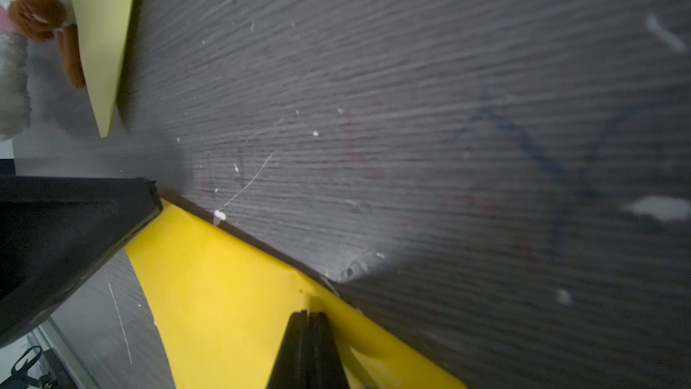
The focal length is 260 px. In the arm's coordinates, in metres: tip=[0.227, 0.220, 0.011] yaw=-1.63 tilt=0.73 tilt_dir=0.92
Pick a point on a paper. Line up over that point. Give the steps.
Paper: pixel (228, 305)
Where the gripper would land: (315, 325)
Offset right in the image: about -0.049 m
Offset up in the image: about -0.008 m (as if seen from straight overhead; perspective puts the point's pixel above the landing spot)
Image right, in the arm's axes = (cos(yaw), sin(yaw)) = (cos(-1.63), sin(-1.63)) = (-0.059, -0.998)
Image up, in the arm's axes = (-sin(yaw), cos(yaw)) = (0.998, -0.059)
Move = offset right * image right + offset up * image up = -0.049 * (-0.059, -0.998) + (-0.008) * (0.998, -0.059) = (-0.005, 0.049) m
Goal = tip + move = (0.227, 0.220) + (-0.005, 0.049) = (0.222, 0.269) m
Length of the move = sqrt((-0.005)^2 + 0.049^2) = 0.049 m
Lined up to begin with (within 0.02 m)? 0.049 >= 0.02, so no
